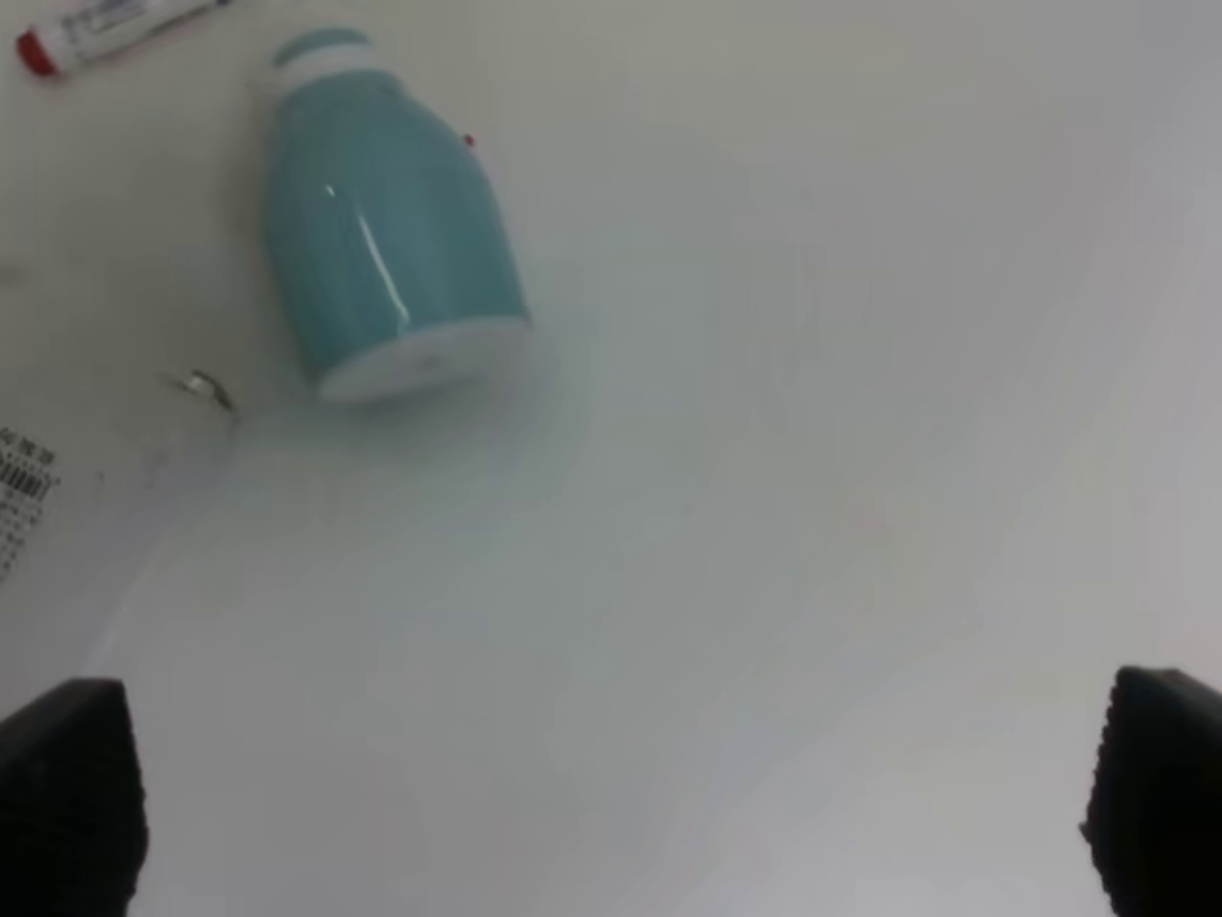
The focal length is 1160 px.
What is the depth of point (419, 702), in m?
0.354
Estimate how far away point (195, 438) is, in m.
0.352
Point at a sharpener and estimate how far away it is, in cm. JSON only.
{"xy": [384, 237], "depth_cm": 28.5}
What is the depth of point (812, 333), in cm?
38.2
